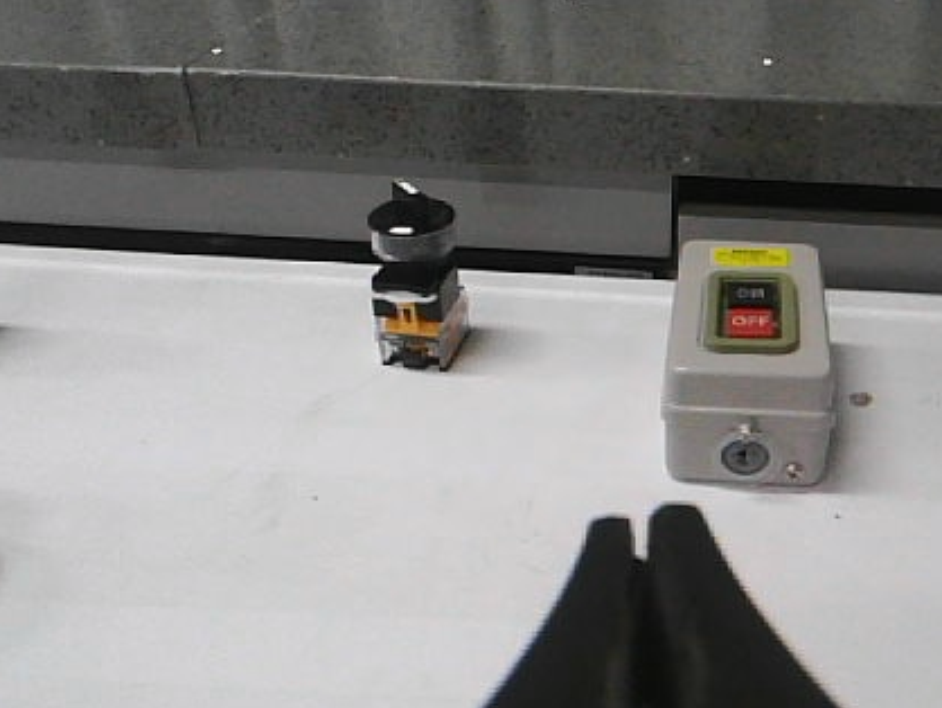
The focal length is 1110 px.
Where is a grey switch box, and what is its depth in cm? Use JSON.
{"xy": [749, 355], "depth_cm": 38.1}
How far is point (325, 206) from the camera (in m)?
0.540
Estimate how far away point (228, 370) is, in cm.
46.1
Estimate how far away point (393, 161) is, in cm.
52.3
